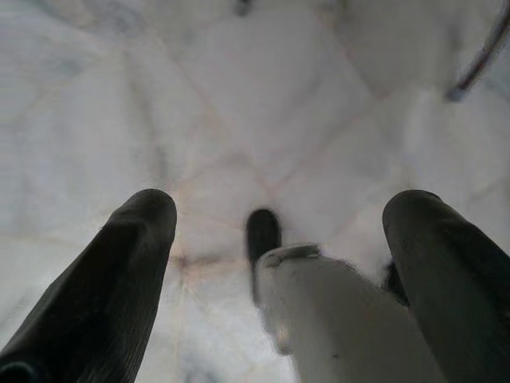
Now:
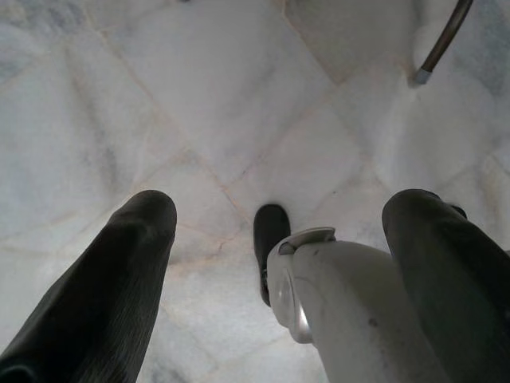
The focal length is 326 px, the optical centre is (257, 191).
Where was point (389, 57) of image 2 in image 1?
[426, 76]
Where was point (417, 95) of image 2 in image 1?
[451, 112]
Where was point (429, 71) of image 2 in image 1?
[464, 89]
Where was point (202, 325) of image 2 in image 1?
[240, 325]
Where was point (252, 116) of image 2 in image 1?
[298, 124]
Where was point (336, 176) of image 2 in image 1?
[375, 184]
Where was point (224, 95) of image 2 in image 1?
[273, 102]
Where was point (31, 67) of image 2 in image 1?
[92, 67]
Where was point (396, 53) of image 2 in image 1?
[432, 74]
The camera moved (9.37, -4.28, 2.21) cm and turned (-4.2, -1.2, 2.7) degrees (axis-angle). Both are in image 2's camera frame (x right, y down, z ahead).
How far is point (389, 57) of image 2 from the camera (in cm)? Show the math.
Same point in image 1: (426, 76)
Lens distortion: small
Corrected for the turn = (426, 76) rotated by (4.2, 1.2, -2.7) degrees = (434, 38)
Disparity in x = 434 - 389 = 45 px
Pixels from centre = 434 - 257 = 177 px
Depth = (focal length * move right - pixels from centre * move ahead) / disparity = (326 * 9.37 - 177 * 2.21) / 45 = (3054.62 - 391.17) / 45 = 2663.45 / 45 = 59.2 cm
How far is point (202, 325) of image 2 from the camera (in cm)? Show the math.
Same point in image 1: (240, 325)
Lens distortion: small
Corrected for the turn = (240, 325) rotated by (4.2, 1.2, -2.7) degrees = (253, 298)
Disparity in x = 253 - 202 = 51 px
Pixels from centre = 253 - 257 = -4 px
Depth = (focal length * move right - pixels from centre * move ahead) / disparity = (326 * 9.37 - (-4) * 2.21) / 51 = (3054.62 - (-8.84)) / 51 = 3063.46 / 51 = 60.1 cm
